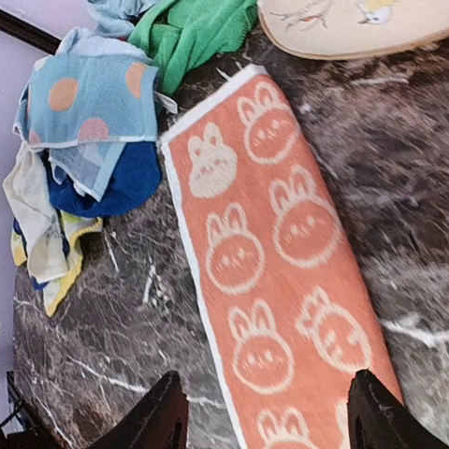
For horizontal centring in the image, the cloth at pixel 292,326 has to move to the left.
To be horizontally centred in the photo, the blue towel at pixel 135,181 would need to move right.
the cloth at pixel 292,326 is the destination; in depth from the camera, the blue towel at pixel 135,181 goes closer
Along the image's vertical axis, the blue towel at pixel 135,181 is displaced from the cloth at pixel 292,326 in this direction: up.
